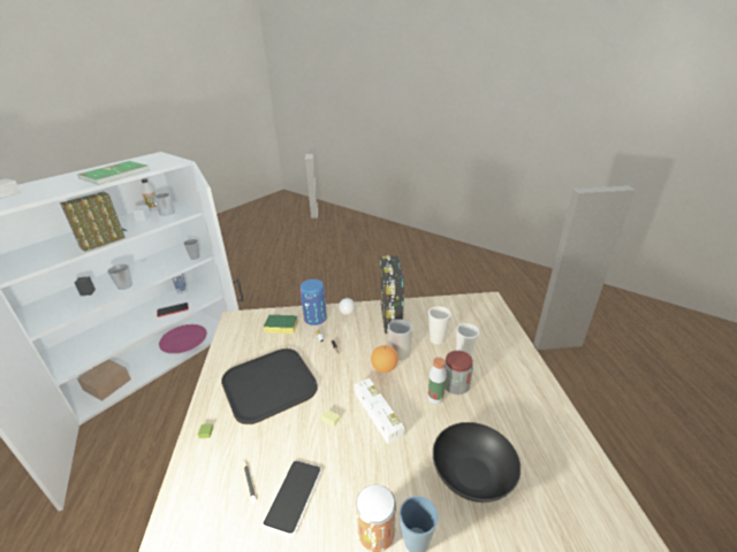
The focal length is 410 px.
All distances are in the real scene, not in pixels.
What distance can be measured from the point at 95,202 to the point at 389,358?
140.2 centimetres

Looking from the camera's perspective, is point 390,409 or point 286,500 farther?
point 390,409

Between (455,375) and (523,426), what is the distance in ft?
0.664

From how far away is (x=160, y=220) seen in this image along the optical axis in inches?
77.54

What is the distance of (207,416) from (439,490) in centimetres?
60.7

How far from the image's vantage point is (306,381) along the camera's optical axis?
1.152 metres

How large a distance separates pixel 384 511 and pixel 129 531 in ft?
4.204

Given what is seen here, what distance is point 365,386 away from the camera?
1.086m

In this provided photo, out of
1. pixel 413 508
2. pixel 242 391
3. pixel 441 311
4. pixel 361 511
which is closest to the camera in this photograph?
pixel 361 511

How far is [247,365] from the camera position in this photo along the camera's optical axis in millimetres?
1212

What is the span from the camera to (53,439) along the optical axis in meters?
1.620

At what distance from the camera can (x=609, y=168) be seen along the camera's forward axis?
250.6 centimetres

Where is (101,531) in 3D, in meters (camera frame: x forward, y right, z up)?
(1.489, -0.978, -0.940)

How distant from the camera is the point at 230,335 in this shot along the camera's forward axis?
1336mm

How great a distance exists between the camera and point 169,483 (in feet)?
2.965

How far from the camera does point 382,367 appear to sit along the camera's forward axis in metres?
1.139

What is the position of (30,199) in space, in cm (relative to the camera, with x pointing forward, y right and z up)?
(152.4, -126.9, 28.7)

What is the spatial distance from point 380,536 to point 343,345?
1.985 ft

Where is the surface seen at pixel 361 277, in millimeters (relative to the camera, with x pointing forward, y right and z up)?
(2951, -54, -13)

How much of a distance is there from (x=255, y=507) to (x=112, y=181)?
147.3 centimetres

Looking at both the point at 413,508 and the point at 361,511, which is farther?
the point at 413,508

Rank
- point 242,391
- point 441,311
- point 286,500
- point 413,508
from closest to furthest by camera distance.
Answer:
point 413,508 → point 286,500 → point 242,391 → point 441,311
